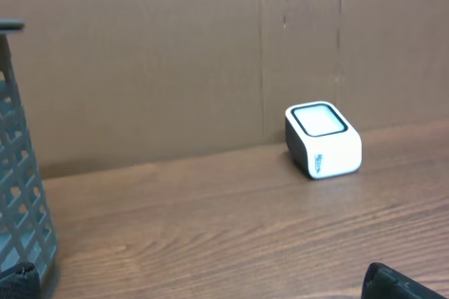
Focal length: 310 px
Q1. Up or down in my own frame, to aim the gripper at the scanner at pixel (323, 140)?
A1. Move the gripper down.

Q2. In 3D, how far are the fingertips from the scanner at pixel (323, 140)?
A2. I'd put it at 0.440 m.

